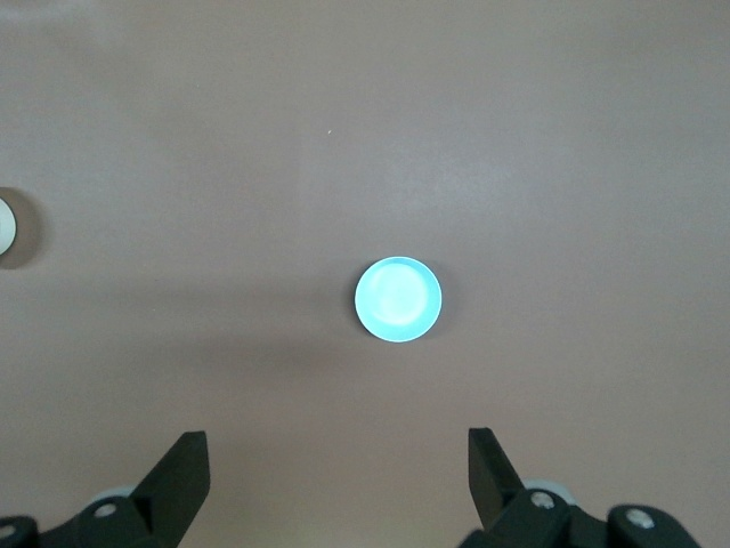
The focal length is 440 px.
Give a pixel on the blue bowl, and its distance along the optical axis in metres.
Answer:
(398, 300), 0.654 metres

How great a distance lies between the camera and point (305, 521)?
0.705 meters

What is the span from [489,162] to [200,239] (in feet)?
1.436

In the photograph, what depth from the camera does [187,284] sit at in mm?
659

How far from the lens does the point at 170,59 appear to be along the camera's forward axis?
0.619 m

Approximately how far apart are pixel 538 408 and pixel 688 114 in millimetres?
480

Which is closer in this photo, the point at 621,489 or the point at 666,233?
the point at 666,233

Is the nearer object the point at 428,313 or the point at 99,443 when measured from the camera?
the point at 428,313

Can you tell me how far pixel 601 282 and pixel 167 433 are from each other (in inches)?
27.82

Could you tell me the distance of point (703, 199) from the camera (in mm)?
640

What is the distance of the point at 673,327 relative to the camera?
0.664 meters

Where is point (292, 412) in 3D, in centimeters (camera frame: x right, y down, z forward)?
(-11.7, 21.2, 68.3)

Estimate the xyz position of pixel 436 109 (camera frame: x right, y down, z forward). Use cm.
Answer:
(9.7, -23.7, 62.6)

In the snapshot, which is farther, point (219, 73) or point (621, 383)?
point (621, 383)

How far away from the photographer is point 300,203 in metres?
0.643

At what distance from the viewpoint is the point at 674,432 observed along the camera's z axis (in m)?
0.685

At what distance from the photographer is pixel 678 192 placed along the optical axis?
2.098ft

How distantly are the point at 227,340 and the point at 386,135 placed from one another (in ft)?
1.264
